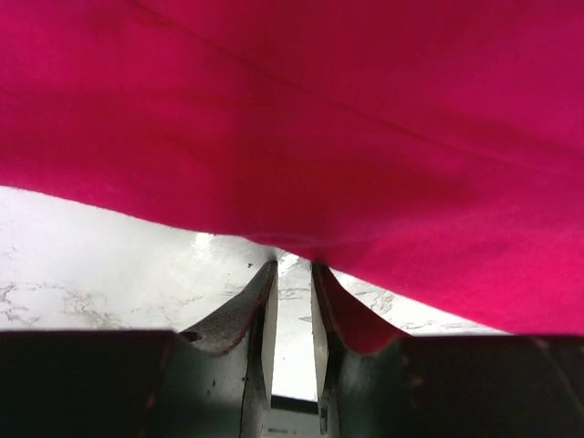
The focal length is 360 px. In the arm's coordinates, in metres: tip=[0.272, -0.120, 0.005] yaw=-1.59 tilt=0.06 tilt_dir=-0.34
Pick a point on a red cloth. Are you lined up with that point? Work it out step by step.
Red cloth: at (394, 141)
Spot straight below the gripper: (293, 264)
Gap right in the image ≈ 0.029 m
Gap up in the image ≈ 0.064 m
Image right, in the arm's axes = (cos(yaw), sin(yaw)) = (cos(-1.59), sin(-1.59)) = (-0.019, -1.000)
Image up, in the arm's axes = (-sin(yaw), cos(yaw)) = (1.000, -0.019)
Move = gap right * image right + gap up * image up = 0.029 * (-0.019, -1.000) + 0.064 * (1.000, -0.019) = (0.063, -0.030) m
New position = tip + move = (0.272, -0.120) + (0.063, -0.030) = (0.335, -0.150) m
Length of the move = sqrt(0.063^2 + (-0.030)^2) = 0.070 m
Lined up (within 0.02 m)? 0.070 >= 0.02, so no
